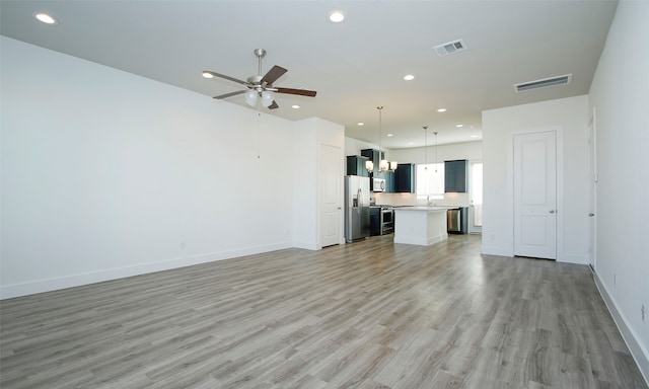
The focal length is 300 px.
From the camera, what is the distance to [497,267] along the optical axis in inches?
198

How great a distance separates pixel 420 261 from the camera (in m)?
5.50

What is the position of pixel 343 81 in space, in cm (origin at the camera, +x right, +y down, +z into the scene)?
(29, -177, 473)

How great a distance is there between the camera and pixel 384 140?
9.74 meters

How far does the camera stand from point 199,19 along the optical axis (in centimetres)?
313

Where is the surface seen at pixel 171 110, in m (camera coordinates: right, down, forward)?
(-2.53, -1.38, 4.99)

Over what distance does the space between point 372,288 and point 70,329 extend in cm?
314

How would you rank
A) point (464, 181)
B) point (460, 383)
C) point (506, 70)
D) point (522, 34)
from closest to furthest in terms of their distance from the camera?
point (460, 383) → point (522, 34) → point (506, 70) → point (464, 181)

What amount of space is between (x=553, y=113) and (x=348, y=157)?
4763 mm

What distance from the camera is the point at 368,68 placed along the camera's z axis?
4.22 meters

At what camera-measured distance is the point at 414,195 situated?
36.7 ft

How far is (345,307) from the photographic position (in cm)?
324

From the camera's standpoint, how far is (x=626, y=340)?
2.45 metres

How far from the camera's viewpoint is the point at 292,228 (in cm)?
716

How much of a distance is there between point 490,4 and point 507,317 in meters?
3.00

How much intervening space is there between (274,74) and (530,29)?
279cm

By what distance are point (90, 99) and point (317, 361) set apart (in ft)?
14.7

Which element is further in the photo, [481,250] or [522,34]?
[481,250]

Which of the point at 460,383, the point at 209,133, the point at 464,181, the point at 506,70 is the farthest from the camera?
the point at 464,181

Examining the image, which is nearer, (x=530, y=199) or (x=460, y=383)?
(x=460, y=383)

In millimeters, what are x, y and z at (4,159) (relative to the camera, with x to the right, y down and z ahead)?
(-3685, -403, 3475)

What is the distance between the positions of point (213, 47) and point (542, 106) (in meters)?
5.84

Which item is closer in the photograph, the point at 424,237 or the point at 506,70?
the point at 506,70
